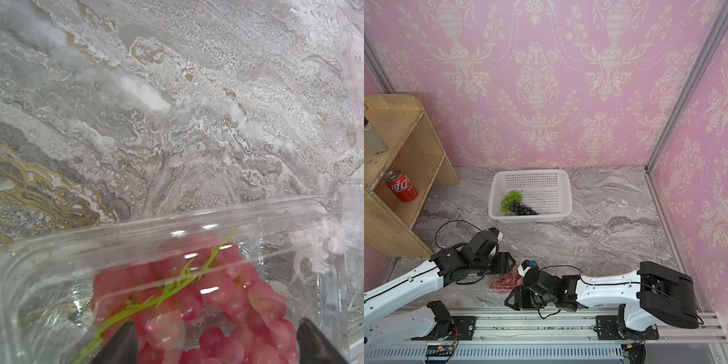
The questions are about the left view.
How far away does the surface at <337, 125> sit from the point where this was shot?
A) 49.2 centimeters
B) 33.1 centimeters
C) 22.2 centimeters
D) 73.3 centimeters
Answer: C
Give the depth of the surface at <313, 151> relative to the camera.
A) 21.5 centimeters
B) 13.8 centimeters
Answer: A
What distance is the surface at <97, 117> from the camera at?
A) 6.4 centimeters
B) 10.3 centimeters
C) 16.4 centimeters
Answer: C
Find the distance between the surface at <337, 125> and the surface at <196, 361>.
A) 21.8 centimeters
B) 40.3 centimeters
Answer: A
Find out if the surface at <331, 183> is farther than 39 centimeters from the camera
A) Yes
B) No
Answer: B
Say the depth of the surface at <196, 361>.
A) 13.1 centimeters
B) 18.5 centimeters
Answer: A
